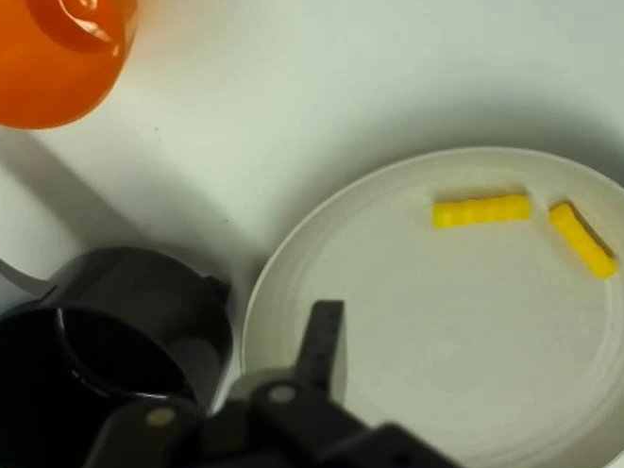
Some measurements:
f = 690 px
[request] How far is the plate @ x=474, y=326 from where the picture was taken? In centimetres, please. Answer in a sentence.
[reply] From the viewpoint of this photo, the plate @ x=474, y=326 is 40.2 centimeters away.
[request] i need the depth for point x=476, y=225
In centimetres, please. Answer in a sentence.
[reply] Point x=476, y=225 sits 37.4 centimeters from the camera.
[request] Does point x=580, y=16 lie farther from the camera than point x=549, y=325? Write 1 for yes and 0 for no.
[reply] 0
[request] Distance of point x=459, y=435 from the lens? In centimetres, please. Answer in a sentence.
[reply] The estimated depth of point x=459, y=435 from the camera is 43.6 centimeters.
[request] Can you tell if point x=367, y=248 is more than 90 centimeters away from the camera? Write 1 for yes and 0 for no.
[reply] 0
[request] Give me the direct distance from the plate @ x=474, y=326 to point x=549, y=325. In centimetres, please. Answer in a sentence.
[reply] Measured in 3D, the distance from the plate @ x=474, y=326 to point x=549, y=325 is 4.6 centimeters.
